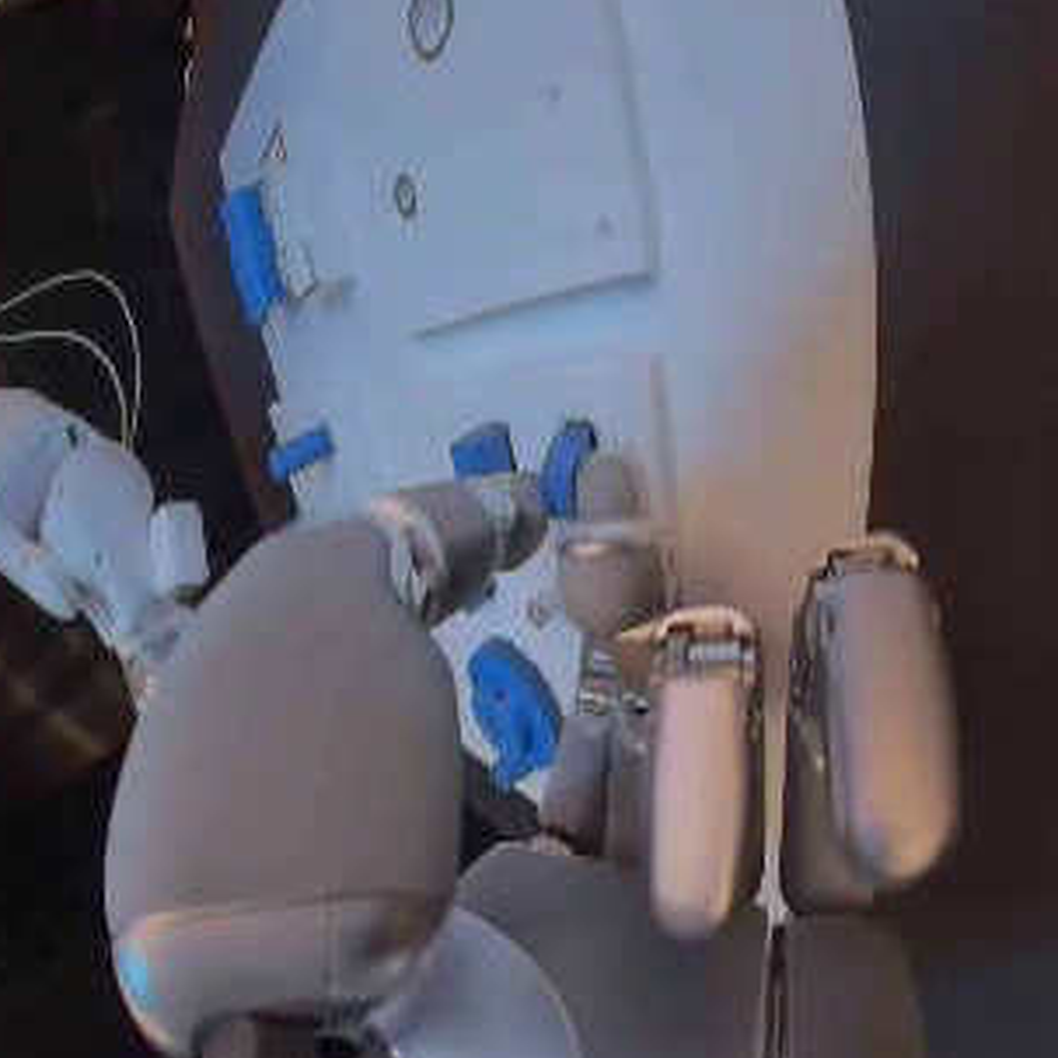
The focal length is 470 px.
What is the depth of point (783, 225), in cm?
8.1
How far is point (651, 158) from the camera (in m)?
0.093
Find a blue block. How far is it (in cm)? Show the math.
Position in the image: (246, 225)
Opposite edges: (238, 191), (266, 313)
Span in the image = sqrt((266 - 238)**2 + (313 - 191)**2) = 125 px
Real span ~ 6.3 cm
Depth = focal length * real span / span in the image = 470 * 6.3 / 125 = 23.7 cm
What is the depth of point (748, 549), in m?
0.117
